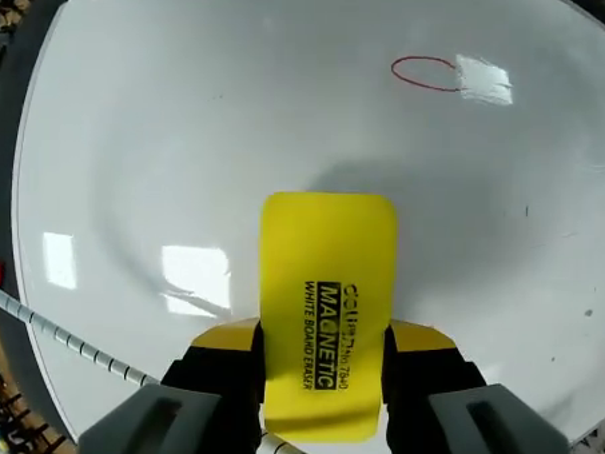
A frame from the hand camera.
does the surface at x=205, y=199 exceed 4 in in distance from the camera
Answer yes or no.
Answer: yes
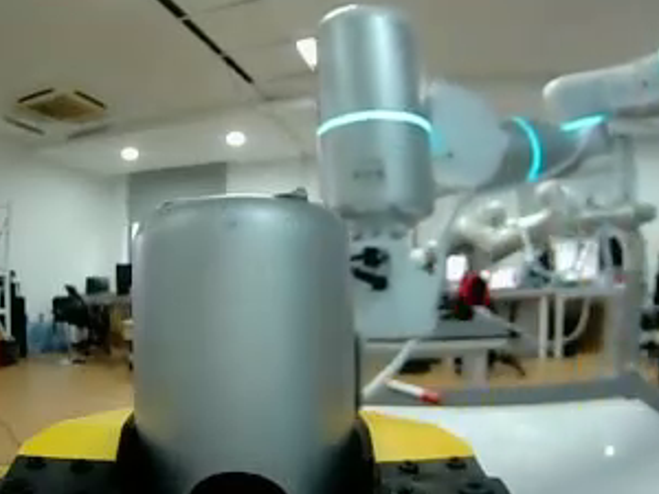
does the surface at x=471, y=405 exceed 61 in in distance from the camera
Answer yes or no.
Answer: no
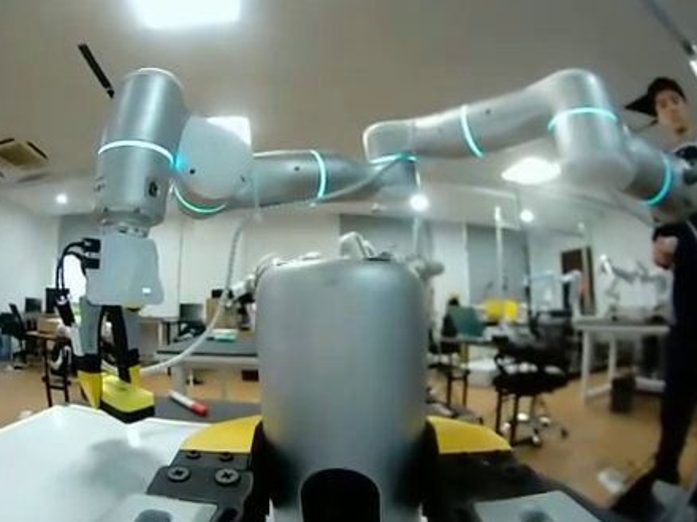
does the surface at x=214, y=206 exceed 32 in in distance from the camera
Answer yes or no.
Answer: no
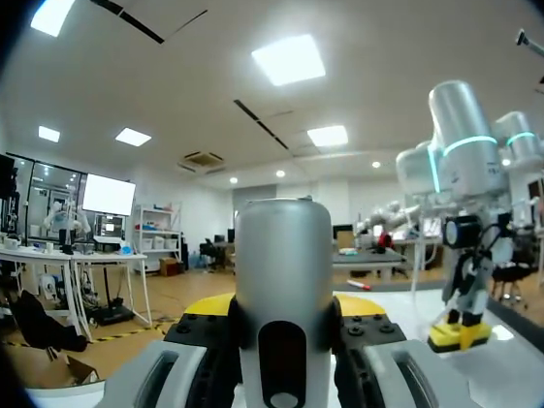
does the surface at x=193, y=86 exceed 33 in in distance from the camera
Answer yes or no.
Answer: yes
